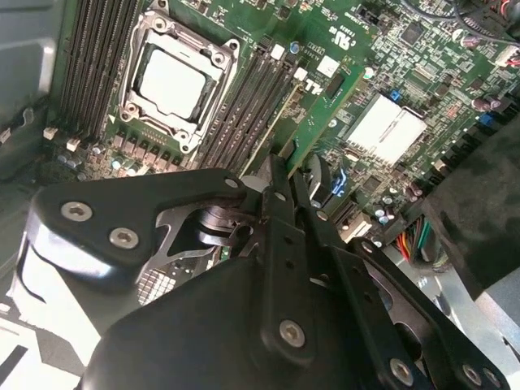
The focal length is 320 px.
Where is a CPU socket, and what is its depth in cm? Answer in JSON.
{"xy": [179, 75], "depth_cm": 23.9}
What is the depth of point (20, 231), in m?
0.257
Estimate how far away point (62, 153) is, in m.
0.290
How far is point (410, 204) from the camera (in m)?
0.276
